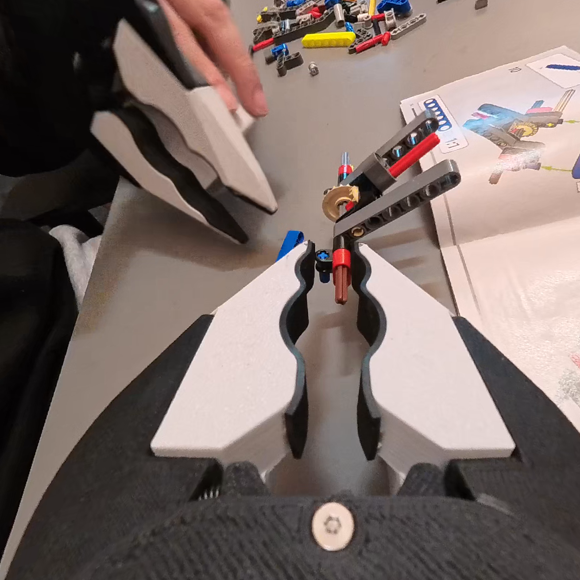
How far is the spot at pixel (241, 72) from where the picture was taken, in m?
0.198 m
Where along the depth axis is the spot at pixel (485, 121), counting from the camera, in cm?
17.4 cm
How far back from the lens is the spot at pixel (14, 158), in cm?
38.0 cm
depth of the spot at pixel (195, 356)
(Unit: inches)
3.4 in
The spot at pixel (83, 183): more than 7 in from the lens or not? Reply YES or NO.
YES
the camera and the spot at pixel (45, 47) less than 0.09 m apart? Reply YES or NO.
NO
